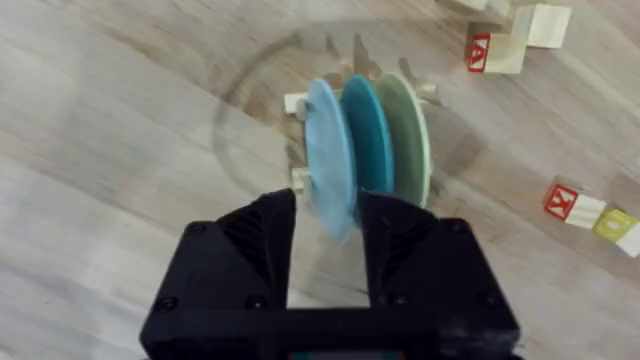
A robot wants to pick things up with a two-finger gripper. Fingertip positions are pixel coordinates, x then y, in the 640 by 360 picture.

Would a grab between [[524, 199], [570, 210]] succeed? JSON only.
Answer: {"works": false, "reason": "finger_hits_object"}

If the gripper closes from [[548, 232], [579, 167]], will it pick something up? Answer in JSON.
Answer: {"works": true}

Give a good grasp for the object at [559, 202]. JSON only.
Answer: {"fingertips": [[540, 218], [593, 185]]}

